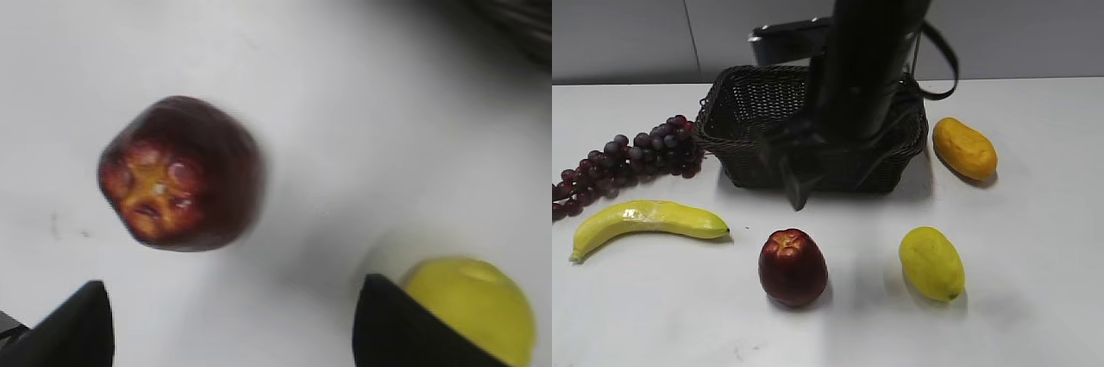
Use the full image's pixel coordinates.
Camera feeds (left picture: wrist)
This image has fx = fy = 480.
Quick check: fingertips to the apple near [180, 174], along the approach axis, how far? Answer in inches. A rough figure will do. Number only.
3
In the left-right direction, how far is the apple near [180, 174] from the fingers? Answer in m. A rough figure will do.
0.02 to the left
